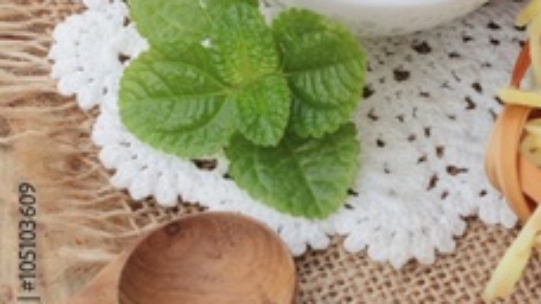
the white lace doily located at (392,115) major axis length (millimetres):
121
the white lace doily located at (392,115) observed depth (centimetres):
66.0
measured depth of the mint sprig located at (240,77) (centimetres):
63.7
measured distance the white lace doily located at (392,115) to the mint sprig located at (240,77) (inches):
1.8
